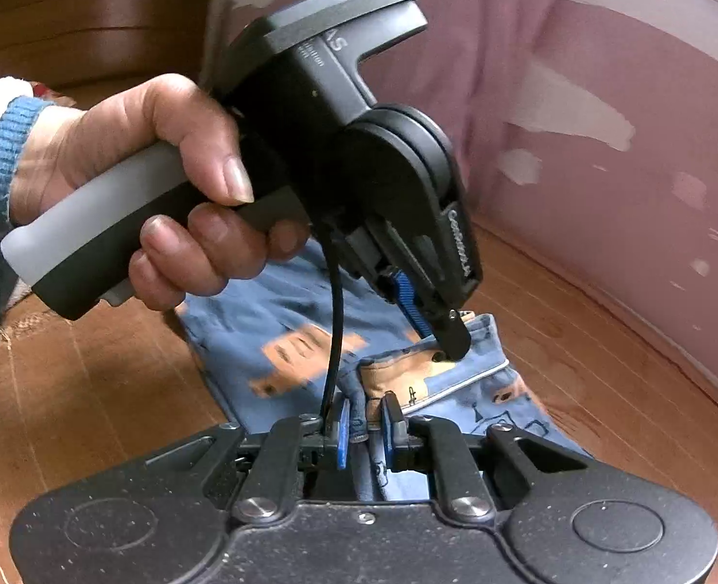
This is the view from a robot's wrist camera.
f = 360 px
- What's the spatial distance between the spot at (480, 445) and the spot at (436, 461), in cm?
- I'd say 2.0 centimeters.
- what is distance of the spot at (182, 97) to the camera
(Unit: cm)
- 10.0 centimeters.
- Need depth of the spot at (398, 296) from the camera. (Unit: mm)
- Looks like 202 millimeters.
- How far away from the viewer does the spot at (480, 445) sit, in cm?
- Maybe 8.4 centimeters.
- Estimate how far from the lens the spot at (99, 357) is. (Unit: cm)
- About 21.5 centimeters from the camera.
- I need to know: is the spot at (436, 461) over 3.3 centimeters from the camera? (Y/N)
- Y
